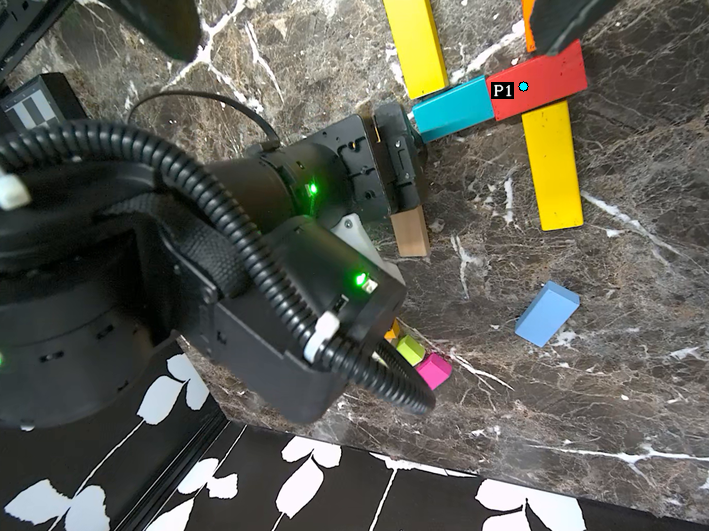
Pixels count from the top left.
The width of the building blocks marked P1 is 30 mm.
